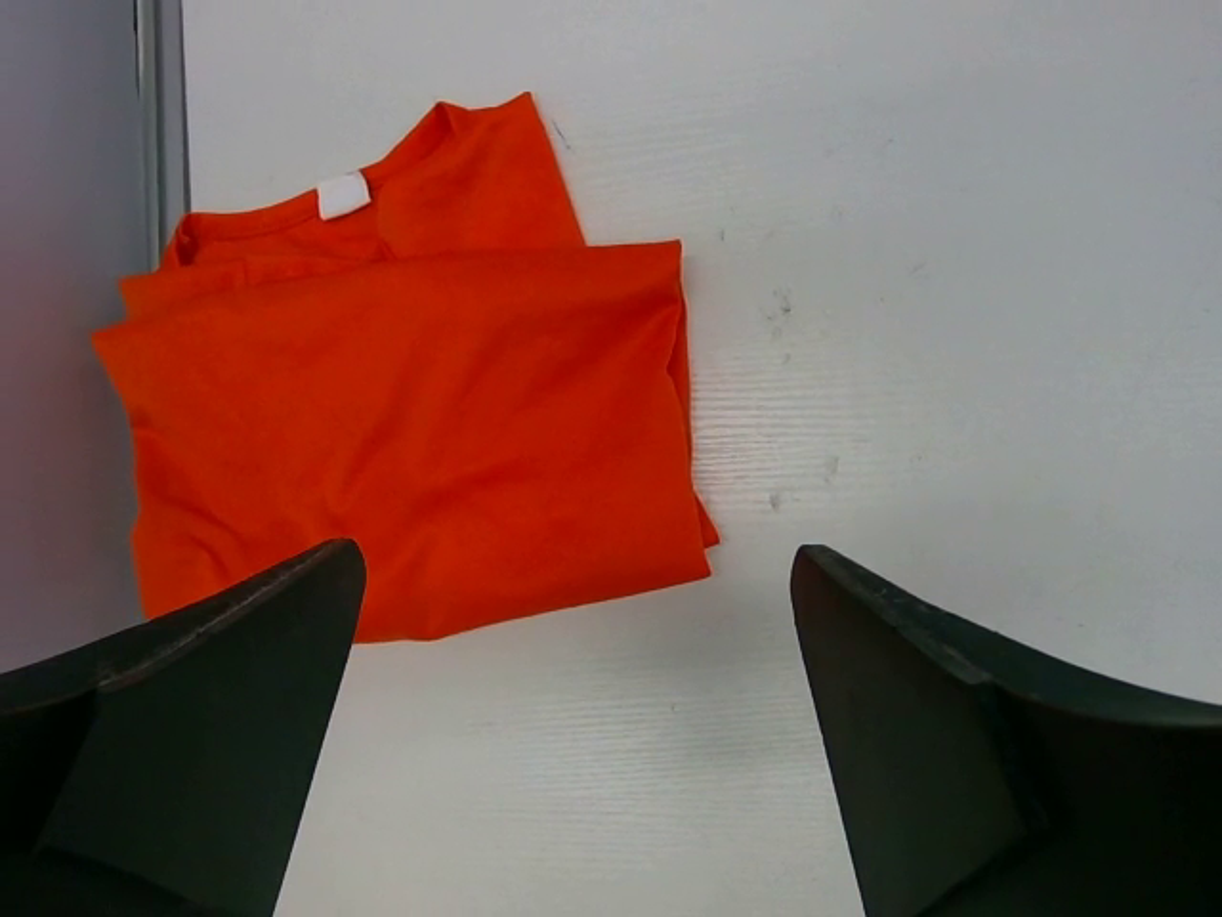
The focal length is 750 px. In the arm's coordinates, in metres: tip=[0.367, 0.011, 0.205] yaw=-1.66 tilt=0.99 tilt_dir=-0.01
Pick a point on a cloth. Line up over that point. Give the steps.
Cloth: at (422, 377)
Where the gripper would land: (636, 551)
Error right in the picture ≈ -0.092 m
Error up in the picture ≈ 0.073 m
Picture right, in the arm's axes = (cos(yaw), sin(yaw)) = (cos(-1.66), sin(-1.66)) = (-0.089, -0.996)
Picture up, in the arm's axes = (-sin(yaw), cos(yaw)) = (0.996, -0.089)
Move = error right × picture right + error up × picture up = -0.092 × (-0.089, -0.996) + 0.073 × (0.996, -0.089) = (0.081, 0.085) m
Target = tip + move = (0.367, 0.011) + (0.081, 0.085) = (0.448, 0.096) m
Distance to move = √(0.081² + 0.085²) = 0.117 m
Lined up already (within 0.02 m)? 0.117 ≥ 0.02, so no
